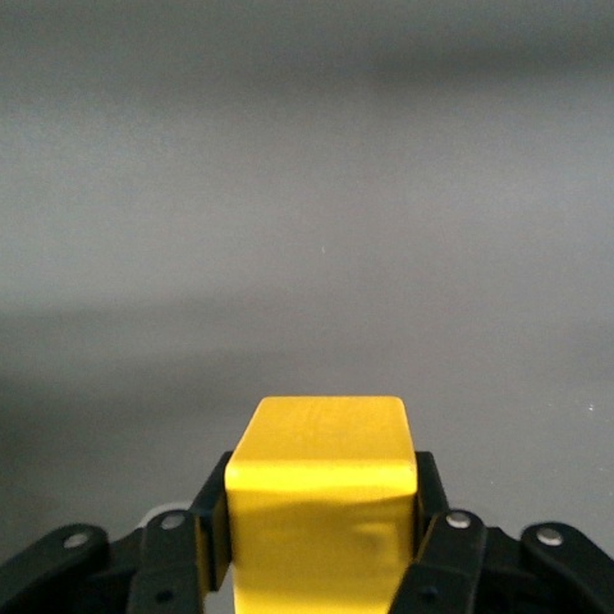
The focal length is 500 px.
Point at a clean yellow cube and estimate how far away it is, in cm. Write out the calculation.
Pixel: (322, 470)
Edges: (228, 505), (413, 505)
Size in the image = 413 - 228 = 185 px
Actual size: about 4.9 cm
Depth = focal length * actual size / size in the image = 500 * 4.9 / 185 = 13.2 cm
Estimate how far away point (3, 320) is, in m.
0.48
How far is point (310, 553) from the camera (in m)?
0.13
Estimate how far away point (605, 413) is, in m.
0.50
